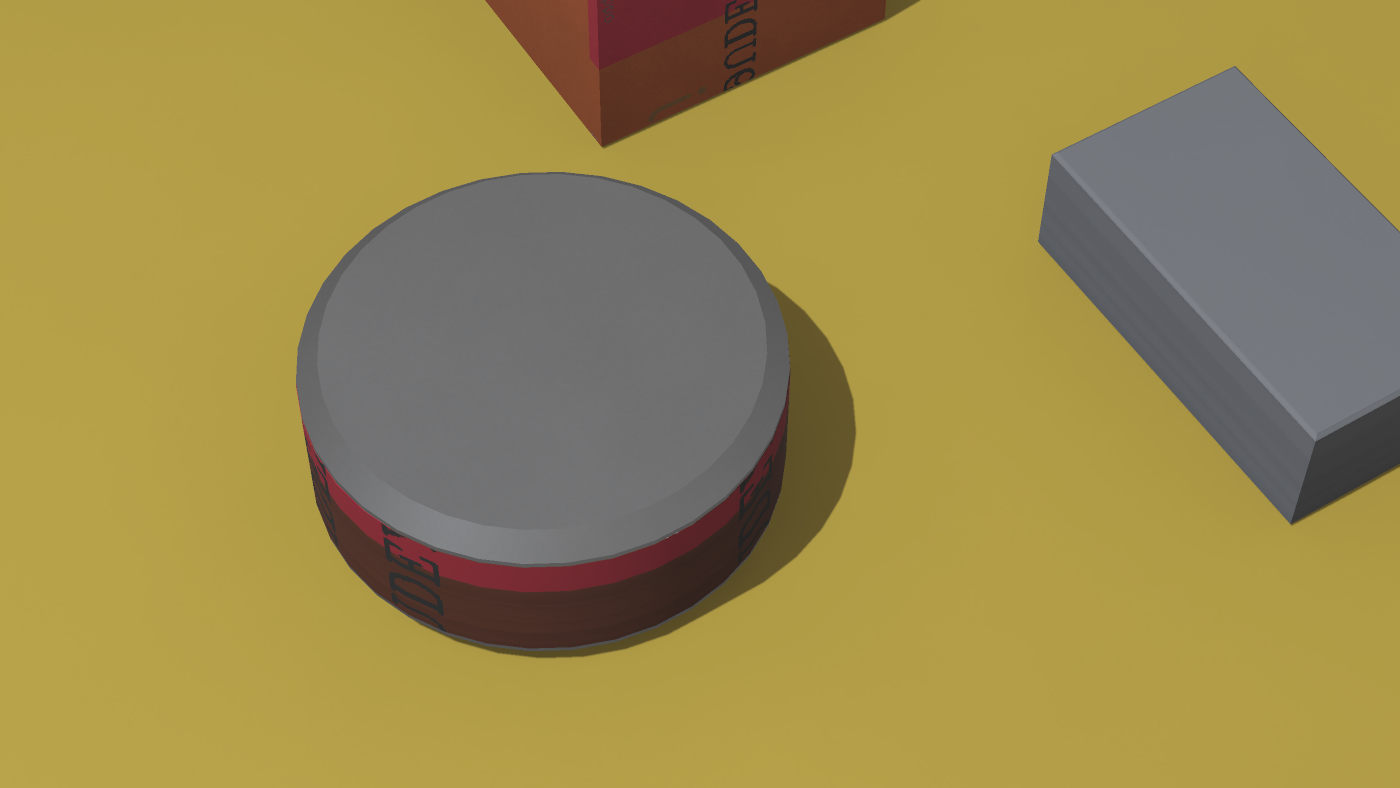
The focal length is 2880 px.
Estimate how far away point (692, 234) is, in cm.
50.8
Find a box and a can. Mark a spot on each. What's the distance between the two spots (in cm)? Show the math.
Box: at (1242, 283), depth ≈ 51.3 cm
Can: at (545, 409), depth ≈ 48.5 cm
Offset across the image ≈ 12.5 cm
Depth offset = 51.3 − 48.5 = 2.8 cm
Total distance = √(offset across the image² + depth offset²) = √(12.5² + 2.8²) = 12.8 cm
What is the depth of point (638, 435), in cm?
48.2
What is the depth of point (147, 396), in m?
0.530
